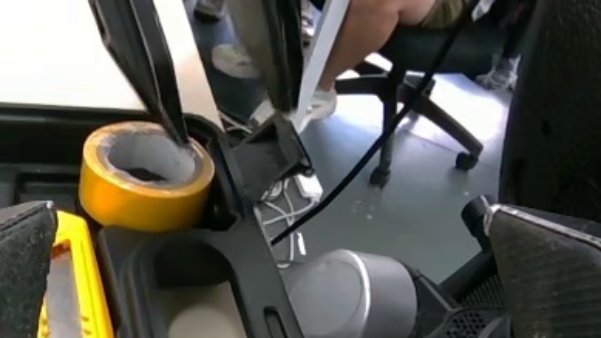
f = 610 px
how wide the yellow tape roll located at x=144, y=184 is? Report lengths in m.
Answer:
approximately 0.045 metres
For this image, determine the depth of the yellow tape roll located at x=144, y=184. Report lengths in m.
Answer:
approximately 0.213 metres
